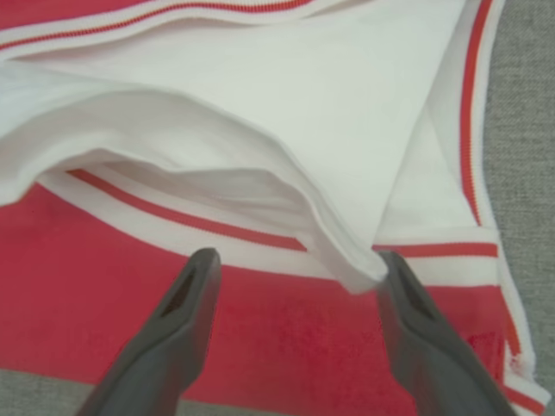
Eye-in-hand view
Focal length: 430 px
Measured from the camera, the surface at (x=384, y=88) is 122 millimeters away.
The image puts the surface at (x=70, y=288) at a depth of 142 millimeters.
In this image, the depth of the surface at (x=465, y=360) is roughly 73 millimeters.
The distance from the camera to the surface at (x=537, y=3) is 140 millimeters.
